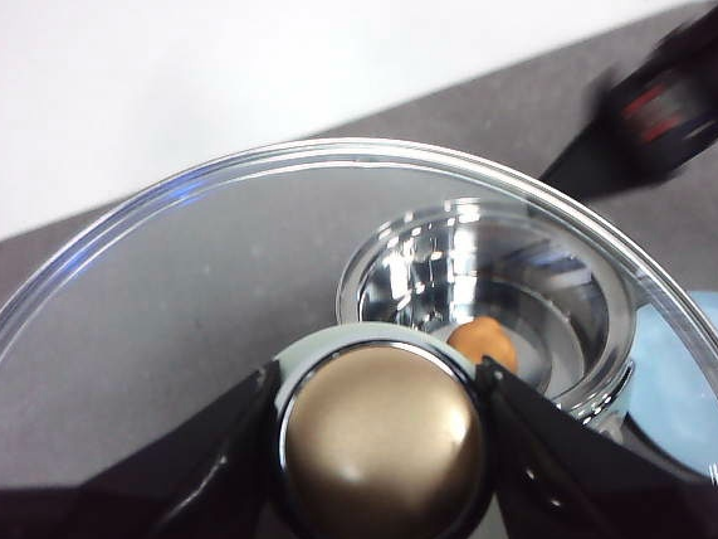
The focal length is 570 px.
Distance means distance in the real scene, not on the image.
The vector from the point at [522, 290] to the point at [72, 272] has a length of 41.8cm.
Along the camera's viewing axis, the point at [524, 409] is 10.1cm out.
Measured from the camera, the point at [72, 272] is 18.4cm away.
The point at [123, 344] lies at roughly 65.3cm from the camera.
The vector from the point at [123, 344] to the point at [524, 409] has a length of 62.8cm.
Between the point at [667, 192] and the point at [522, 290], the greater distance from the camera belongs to the point at [667, 192].
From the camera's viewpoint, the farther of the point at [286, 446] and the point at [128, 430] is the point at [128, 430].
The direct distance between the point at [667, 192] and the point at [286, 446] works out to 74.0cm.
